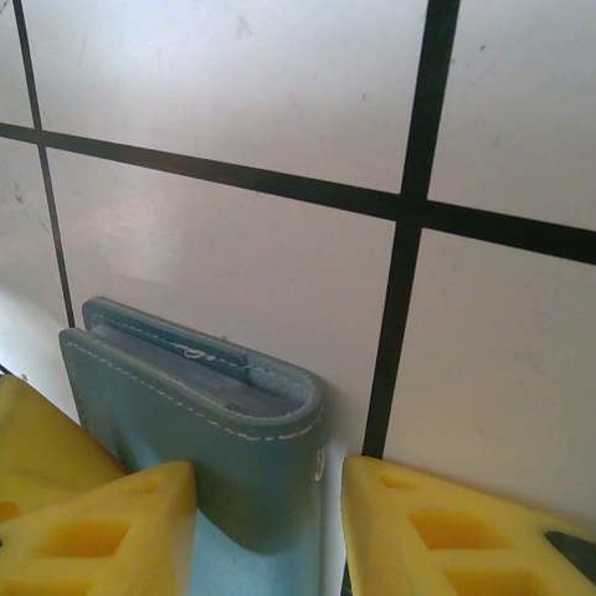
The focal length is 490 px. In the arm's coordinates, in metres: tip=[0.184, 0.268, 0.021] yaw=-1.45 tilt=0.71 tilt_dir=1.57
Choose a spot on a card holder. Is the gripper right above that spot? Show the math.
Card holder: pixel (167, 391)
Where the gripper would land: (267, 484)
Gap right in the image ≈ -0.018 m
Gap up in the image ≈ 0.016 m
Image right, in the arm's axes = (cos(yaw), sin(yaw)) = (cos(-1.45), sin(-1.45)) = (0.121, -0.993)
Image up, in the arm's axes = (-sin(yaw), cos(yaw)) = (0.993, 0.121)
Move = gap right × image right + gap up × image up = -0.018 × (0.121, -0.993) + 0.016 × (0.993, 0.121) = (0.014, 0.020) m
Target = tip + move = (0.184, 0.268) + (0.014, 0.020) = (0.198, 0.288) m
Length of the move = √(0.014² + 0.020²) = 0.024 m
Lined up (within 0.02 m)? 0.024 ≥ 0.02, so no
